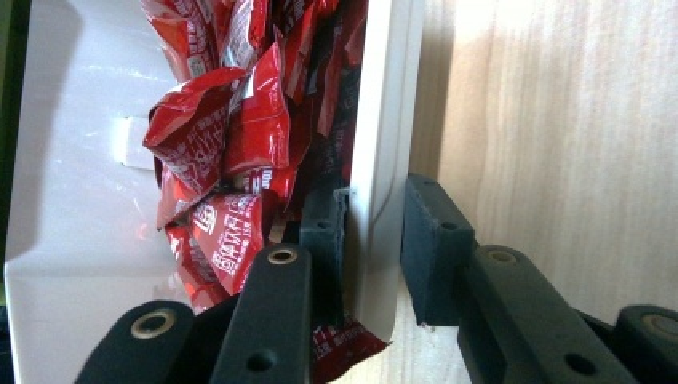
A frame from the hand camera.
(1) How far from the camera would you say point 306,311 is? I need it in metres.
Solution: 0.059 m.
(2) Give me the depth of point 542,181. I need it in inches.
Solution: 4.3 in.
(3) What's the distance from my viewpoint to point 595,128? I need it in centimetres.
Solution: 9.9 cm.
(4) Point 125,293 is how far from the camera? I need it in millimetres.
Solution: 152 mm.
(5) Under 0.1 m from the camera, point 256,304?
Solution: Yes.
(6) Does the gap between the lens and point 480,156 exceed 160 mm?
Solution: No.
